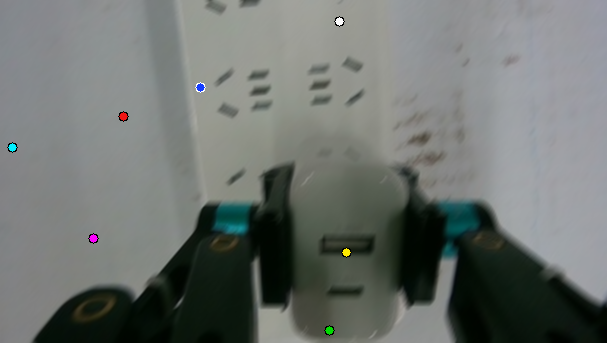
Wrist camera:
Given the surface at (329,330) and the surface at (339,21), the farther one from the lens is the surface at (339,21).
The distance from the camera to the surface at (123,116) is 16.1 centimeters.
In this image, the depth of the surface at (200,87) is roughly 13.3 centimeters.
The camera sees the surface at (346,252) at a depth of 8.2 centimeters.
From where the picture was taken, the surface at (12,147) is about 16.2 centimeters away.
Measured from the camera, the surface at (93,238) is 16.9 centimeters away.
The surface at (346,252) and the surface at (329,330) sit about 2.4 centimeters from each other.
